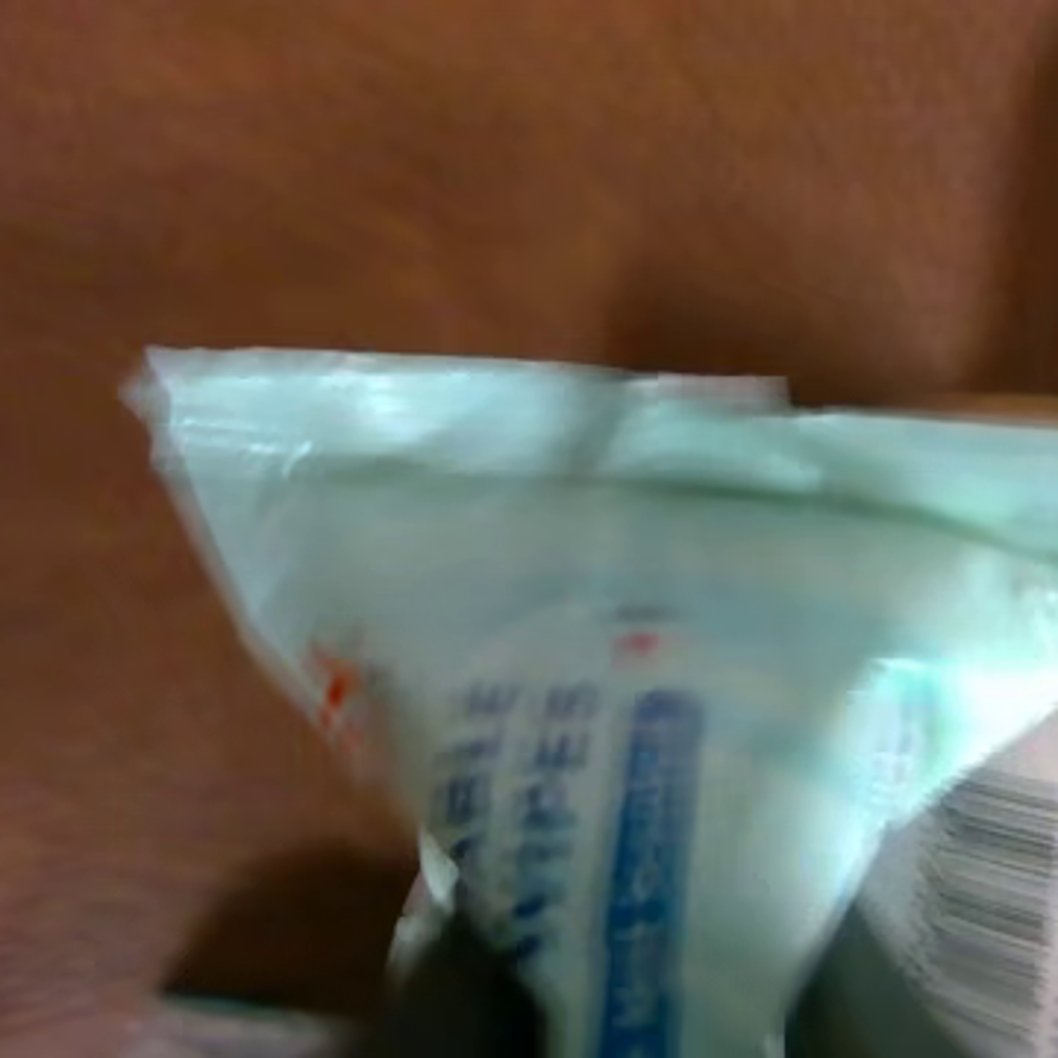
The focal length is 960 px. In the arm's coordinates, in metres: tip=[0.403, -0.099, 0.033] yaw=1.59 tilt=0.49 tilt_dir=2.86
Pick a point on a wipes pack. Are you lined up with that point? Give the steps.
Wipes pack: pixel (659, 648)
Spot straight below the gripper: (650, 868)
Offset right in the image ≈ -0.002 m
Offset up in the image ≈ 0.024 m
Image right, in the arm's axes = (cos(yaw), sin(yaw)) = (cos(1.59), sin(1.59)) = (-0.019, 1.000)
Image up, in the arm's axes = (-sin(yaw), cos(yaw)) = (-1.000, -0.019)
Move = offset right × image right + offset up × image up = -0.002 × (-0.019, 1.000) + 0.024 × (-1.000, -0.019) = (-0.024, -0.002) m
Target = tip + move = (0.403, -0.099) + (-0.024, -0.002) = (0.379, -0.101) m
Length of the move = √((-0.024)² + (-0.002)²) = 0.024 m
Lined up (within 0.02 m)? 0.024 ≥ 0.02, so no
